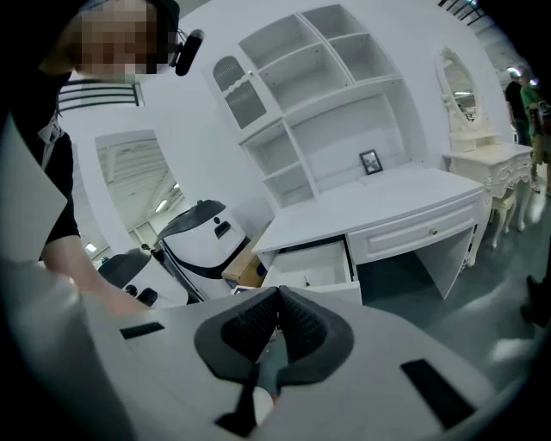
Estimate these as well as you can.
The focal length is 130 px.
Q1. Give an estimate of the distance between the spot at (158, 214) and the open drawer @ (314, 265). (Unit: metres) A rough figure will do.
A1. 6.27 metres

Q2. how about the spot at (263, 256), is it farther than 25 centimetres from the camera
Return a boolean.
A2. true

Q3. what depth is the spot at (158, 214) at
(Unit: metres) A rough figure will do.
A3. 4.25 metres

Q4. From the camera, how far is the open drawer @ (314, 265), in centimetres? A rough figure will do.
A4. 59 centimetres

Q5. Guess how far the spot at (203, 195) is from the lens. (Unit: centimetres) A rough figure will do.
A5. 130 centimetres

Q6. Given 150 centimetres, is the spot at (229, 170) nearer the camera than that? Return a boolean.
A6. true

